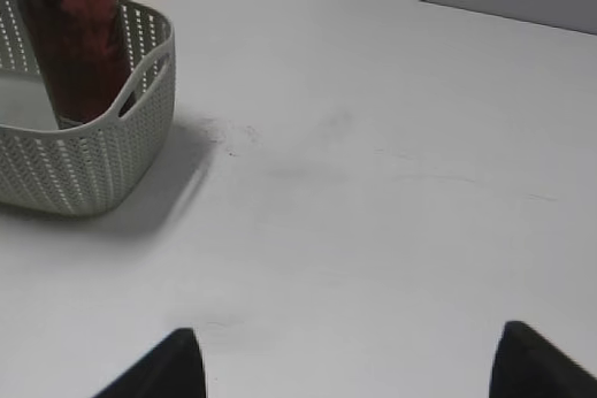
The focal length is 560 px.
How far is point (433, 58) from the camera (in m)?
0.566
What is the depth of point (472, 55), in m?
0.577
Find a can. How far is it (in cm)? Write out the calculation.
Pixel: (73, 52)
Edge pixels: (39, 65), (124, 37)
Apparent span = √((124 - 39)² + (65 - 37)²) = 89 px
Physical span ≈ 5.5 cm
Depth = focal length × physical span / apparent span = 560 × 5.5 / 89 = 34.6 cm
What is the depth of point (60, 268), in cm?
36.8
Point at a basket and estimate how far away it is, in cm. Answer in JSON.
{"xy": [85, 157], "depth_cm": 33.5}
